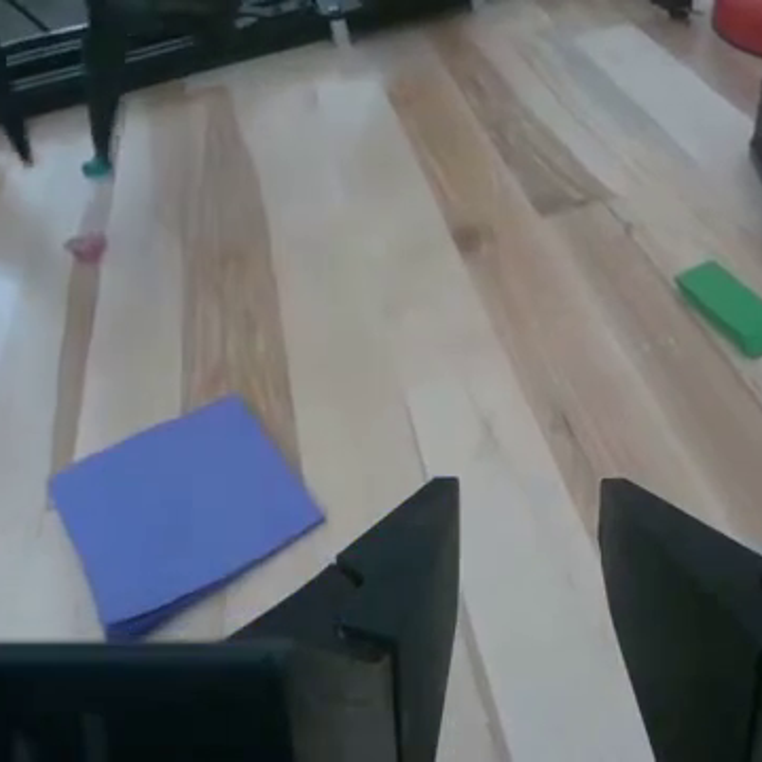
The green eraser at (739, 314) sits 190 millimetres from the gripper's fingertips.
